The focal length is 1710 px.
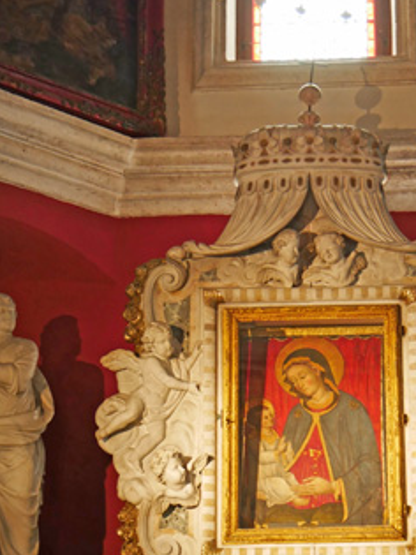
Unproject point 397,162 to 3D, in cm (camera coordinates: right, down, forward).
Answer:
(119, -72, 1072)

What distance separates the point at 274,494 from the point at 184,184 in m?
2.39

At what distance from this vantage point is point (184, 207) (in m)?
10.8

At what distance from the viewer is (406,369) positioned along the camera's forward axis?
9.55m

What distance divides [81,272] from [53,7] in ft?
5.70

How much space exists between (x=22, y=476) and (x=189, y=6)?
392 centimetres

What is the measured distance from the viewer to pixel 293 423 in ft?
31.2

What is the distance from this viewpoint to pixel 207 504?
9312 mm

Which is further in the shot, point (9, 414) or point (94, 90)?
point (94, 90)

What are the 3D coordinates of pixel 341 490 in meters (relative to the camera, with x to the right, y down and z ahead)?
(0.73, 1.17, 9.31)

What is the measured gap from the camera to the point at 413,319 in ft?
31.7

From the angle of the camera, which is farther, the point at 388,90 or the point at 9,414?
the point at 388,90

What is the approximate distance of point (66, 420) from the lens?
10.2 m

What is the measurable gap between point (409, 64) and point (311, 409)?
2846mm

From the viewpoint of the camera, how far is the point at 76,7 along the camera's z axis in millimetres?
11179

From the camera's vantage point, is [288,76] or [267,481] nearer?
[267,481]

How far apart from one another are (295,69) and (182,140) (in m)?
0.99

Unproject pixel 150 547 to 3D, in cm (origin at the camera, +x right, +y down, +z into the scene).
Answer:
(-31, 147, 929)

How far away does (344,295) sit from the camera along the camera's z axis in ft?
31.9

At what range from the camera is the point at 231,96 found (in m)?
11.3

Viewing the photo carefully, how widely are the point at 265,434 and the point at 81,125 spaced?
248 centimetres
